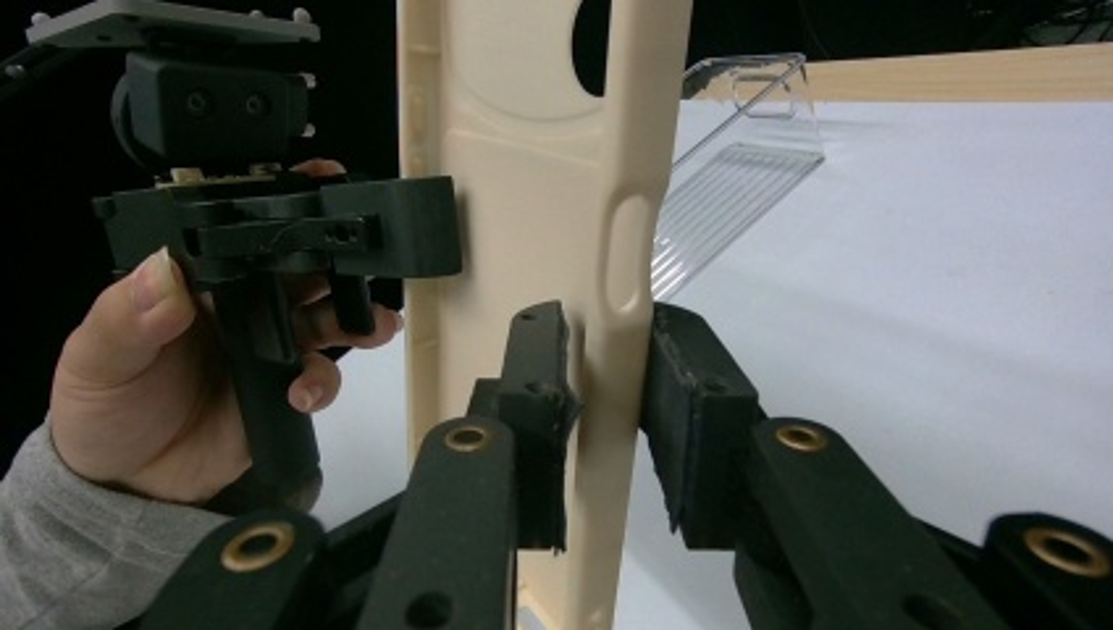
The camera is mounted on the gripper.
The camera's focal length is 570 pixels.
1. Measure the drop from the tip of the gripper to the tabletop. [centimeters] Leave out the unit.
15.2
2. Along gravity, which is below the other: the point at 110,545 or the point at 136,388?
point at 110,545
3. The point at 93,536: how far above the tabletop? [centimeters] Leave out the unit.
12.6
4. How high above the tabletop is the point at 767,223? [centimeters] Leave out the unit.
0.0
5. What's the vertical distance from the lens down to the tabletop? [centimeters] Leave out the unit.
22.2
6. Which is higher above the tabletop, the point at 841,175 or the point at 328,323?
point at 328,323
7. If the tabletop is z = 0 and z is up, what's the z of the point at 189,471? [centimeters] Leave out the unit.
12.4
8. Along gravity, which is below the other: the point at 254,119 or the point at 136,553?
point at 136,553
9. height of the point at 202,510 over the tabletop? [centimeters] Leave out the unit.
10.6
